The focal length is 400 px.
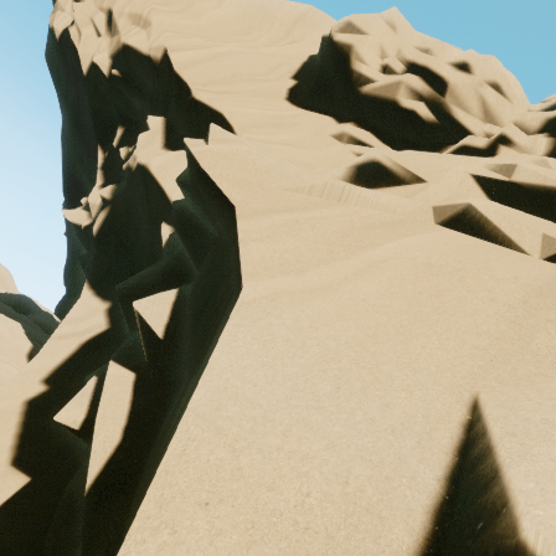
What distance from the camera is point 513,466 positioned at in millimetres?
829

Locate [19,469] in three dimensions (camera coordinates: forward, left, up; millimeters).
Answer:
(5460, 3492, -2597)

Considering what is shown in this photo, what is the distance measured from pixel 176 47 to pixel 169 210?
702 cm

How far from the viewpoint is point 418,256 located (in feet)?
9.07

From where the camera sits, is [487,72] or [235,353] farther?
[487,72]

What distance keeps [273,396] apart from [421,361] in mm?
636

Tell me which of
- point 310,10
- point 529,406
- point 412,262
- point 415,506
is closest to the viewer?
point 415,506

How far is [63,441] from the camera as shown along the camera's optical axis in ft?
19.6

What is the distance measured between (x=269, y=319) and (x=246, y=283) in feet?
1.63

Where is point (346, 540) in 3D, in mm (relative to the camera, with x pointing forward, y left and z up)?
(863, -153, -578)

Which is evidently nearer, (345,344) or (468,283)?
(345,344)

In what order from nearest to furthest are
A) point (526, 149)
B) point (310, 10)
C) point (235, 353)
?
point (235, 353), point (526, 149), point (310, 10)

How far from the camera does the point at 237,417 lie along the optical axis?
124 cm

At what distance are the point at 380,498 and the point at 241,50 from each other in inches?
568

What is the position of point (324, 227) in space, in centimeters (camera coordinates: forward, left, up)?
(326, -39, 41)

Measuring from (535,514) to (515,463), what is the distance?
0.19m

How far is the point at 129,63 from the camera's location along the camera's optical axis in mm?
14347

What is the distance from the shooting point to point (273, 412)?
1267mm

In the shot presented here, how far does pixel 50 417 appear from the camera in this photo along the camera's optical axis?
632 centimetres

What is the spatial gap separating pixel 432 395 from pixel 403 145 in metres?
8.57

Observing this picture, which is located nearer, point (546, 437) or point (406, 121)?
point (546, 437)

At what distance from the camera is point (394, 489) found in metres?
0.99

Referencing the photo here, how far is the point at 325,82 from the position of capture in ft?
34.4
